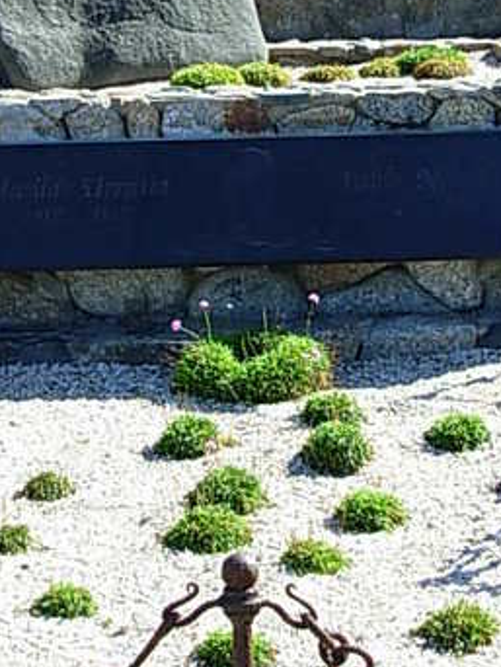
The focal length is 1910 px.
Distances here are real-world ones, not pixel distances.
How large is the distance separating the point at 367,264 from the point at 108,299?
995mm

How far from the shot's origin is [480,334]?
7.07 metres

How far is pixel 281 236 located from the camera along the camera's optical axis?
708 cm

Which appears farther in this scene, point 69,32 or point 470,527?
point 69,32

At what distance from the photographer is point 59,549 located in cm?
532

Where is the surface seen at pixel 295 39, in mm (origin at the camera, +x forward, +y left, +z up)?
(11393, -270, 1760)

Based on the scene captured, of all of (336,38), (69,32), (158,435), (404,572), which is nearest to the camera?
(404,572)

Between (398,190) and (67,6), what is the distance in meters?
1.69

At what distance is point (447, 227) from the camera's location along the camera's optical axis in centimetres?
711

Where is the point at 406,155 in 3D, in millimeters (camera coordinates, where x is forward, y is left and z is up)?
(7101, -582, 663)

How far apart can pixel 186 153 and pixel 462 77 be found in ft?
4.49

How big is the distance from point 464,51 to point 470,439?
11.1ft

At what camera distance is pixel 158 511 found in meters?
5.56

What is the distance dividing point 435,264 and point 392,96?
66 centimetres

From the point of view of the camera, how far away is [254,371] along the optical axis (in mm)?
6575

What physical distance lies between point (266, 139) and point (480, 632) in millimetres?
2831

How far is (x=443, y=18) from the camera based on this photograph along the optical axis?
449 inches

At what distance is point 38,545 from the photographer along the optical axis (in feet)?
17.6

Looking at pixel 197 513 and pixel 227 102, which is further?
pixel 227 102

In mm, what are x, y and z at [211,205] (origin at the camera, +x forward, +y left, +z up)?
(7088, 145, 473)

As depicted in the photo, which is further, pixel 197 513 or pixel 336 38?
pixel 336 38

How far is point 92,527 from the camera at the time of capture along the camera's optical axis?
18.0ft

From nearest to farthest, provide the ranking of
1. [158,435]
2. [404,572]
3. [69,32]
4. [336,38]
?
[404,572]
[158,435]
[69,32]
[336,38]
